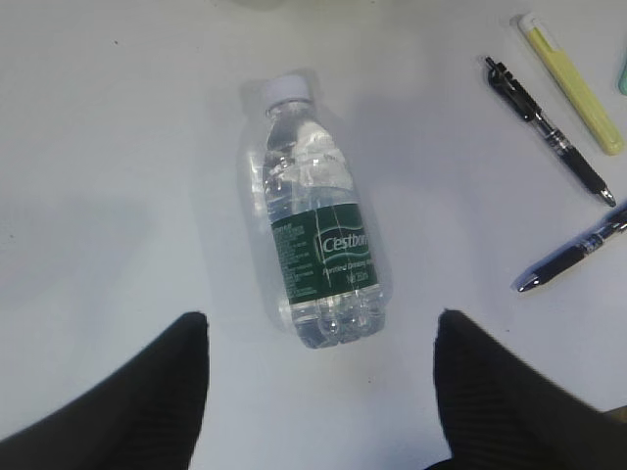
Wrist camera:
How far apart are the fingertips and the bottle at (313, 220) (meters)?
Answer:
0.172 meters
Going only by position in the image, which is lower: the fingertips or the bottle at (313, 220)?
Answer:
the fingertips
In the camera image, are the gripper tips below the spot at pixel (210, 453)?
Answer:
no
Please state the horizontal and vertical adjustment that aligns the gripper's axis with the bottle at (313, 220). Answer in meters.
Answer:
left by 0.003 meters; down by 0.032 meters
